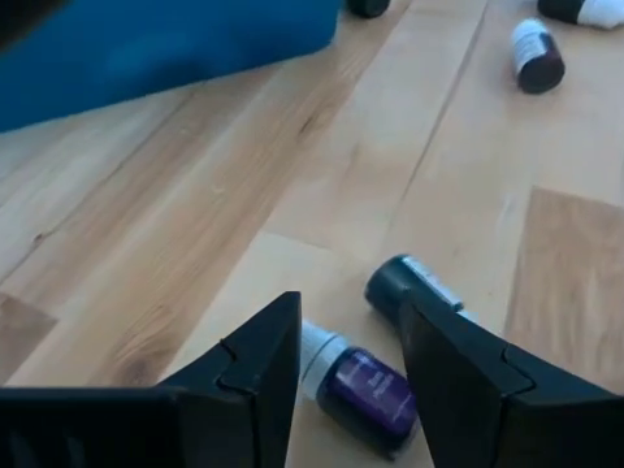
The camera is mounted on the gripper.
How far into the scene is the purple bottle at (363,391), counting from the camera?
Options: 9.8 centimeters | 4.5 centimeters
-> 9.8 centimeters
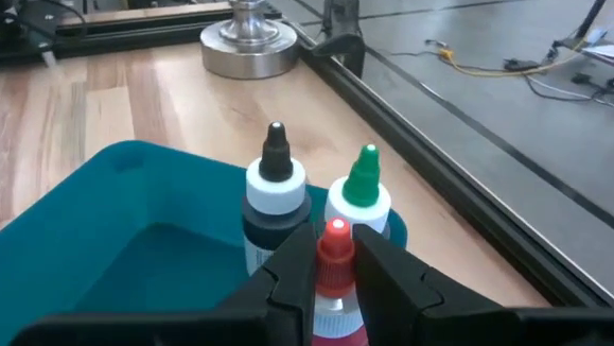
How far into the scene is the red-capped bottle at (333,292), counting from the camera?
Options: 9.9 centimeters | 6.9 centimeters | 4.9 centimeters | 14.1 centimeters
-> 9.9 centimeters
